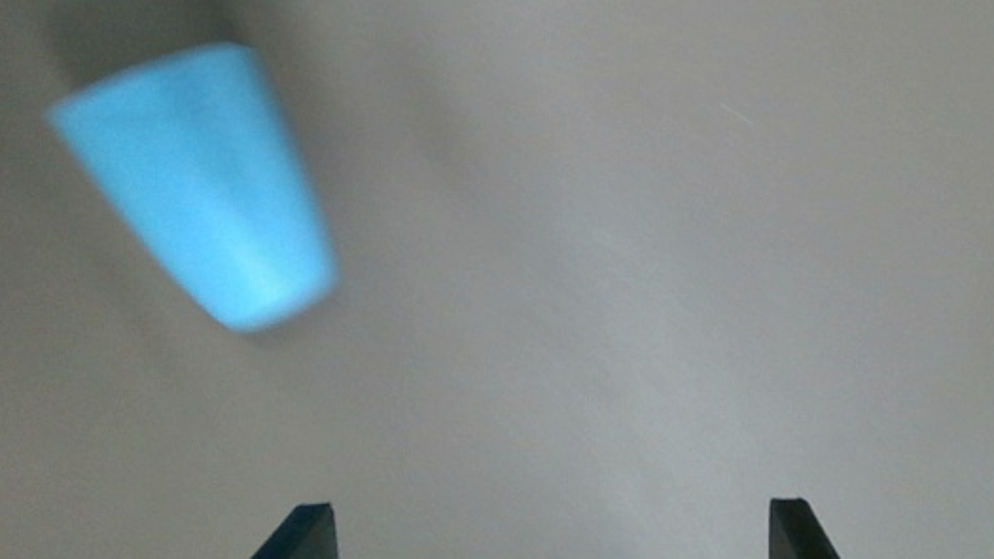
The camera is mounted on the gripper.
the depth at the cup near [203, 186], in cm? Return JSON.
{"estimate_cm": 27.7}
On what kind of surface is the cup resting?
The cup is lying on a plain grey surface.
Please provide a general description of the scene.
A blue, tapered cup lies on its side on a plain grey surface, towards the upper left of the view. The tips of two dark gripper fingers are visible along the bottom edge. The image is somewhat blurry, and the rest of the surface is largely empty.
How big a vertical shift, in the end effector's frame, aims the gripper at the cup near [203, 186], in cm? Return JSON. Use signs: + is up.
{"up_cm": 6.8}
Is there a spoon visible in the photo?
No, there is no spoon.
